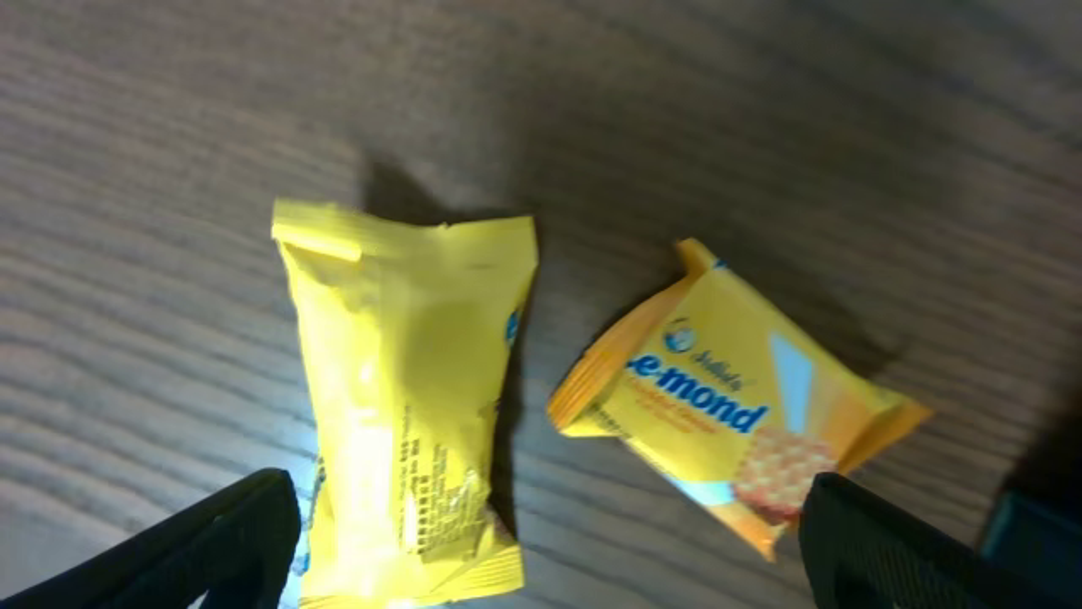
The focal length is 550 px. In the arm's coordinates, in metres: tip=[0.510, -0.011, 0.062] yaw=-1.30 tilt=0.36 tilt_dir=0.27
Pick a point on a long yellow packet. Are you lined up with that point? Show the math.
Long yellow packet: at (408, 293)
Where the gripper would land: (541, 396)
Offset right in the picture ≈ -0.031 m
Offset up in the picture ≈ 0.033 m
Picture right, in the arm's axes = (cos(yaw), sin(yaw)) = (cos(-1.30), sin(-1.30)) = (0.267, -0.964)
Picture up, in the arm's axes = (-sin(yaw), cos(yaw)) = (0.964, 0.267)
Move = offset right × picture right + offset up × picture up = -0.031 × (0.267, -0.964) + 0.033 × (0.964, 0.267) = (0.024, 0.039) m
Target = tip + move = (0.510, -0.011) + (0.024, 0.039) = (0.534, 0.028) m
Length of the move = √(0.024² + 0.039²) = 0.046 m
Lined up (within 0.02 m)? 0.046 ≥ 0.02, so no
